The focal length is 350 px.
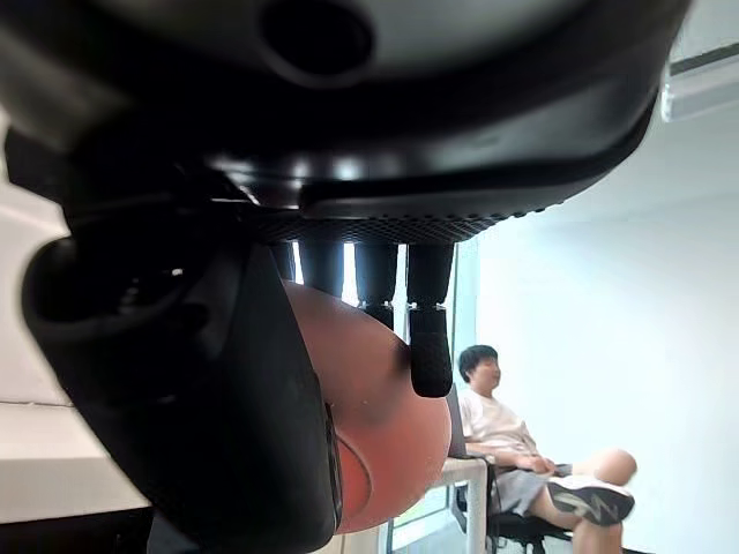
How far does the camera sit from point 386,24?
1.53 inches

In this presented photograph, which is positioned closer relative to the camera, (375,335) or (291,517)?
(291,517)

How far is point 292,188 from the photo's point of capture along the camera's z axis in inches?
2.17

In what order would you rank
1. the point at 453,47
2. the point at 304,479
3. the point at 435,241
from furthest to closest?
the point at 435,241, the point at 304,479, the point at 453,47

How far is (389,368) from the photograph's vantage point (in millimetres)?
118

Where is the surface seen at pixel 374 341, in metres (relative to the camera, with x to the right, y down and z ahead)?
(0.002, 0.017, 0.116)

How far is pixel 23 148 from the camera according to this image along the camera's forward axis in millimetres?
55

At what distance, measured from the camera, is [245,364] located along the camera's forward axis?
2.37 inches

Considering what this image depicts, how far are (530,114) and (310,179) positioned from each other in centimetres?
3.3

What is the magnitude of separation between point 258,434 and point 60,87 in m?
0.059

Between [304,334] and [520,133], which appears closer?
[520,133]

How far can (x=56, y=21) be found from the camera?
0.035 m

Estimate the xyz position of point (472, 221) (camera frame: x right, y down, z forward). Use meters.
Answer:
(0.024, -0.016, 0.079)

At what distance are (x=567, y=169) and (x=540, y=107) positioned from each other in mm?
13

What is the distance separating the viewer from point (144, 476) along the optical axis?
0.207ft

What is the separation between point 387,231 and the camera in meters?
0.087
